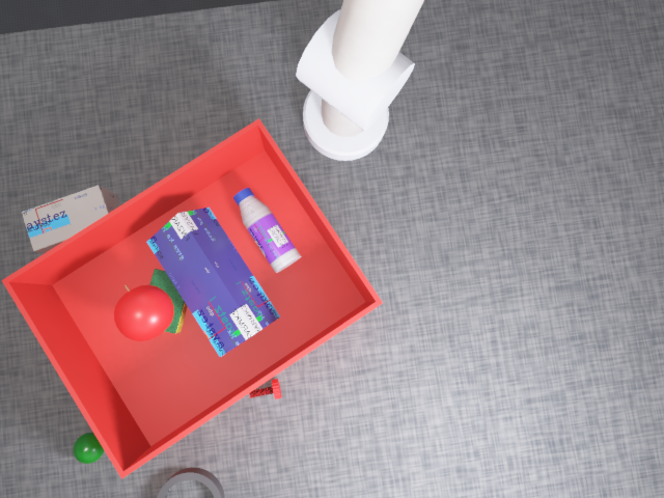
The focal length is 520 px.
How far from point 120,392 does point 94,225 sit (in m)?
0.263

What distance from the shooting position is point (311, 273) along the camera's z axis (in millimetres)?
803

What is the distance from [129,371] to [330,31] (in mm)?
560

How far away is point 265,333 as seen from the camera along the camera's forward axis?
0.790m

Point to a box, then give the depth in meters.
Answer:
(212, 278), 0.698 meters

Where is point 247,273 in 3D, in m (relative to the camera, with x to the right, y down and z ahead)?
(-0.123, 0.035, 0.747)

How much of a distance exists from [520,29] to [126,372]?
2.736ft

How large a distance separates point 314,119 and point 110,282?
401mm

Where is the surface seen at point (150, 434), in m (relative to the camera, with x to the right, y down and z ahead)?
(-0.271, 0.276, 0.765)

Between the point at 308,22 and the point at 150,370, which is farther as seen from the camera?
the point at 308,22

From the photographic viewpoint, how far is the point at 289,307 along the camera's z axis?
796 millimetres

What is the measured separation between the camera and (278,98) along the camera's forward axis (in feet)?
2.734

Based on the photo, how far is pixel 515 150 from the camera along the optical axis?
84.4 cm

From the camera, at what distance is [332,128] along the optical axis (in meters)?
0.774

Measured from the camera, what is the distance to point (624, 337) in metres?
0.820

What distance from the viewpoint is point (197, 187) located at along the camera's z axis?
784 millimetres

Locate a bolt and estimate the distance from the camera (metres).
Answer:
(268, 390), 0.767 metres

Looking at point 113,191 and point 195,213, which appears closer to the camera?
point 195,213

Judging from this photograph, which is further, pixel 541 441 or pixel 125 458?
pixel 541 441

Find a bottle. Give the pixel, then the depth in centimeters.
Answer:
[266,230], 76.0 centimeters
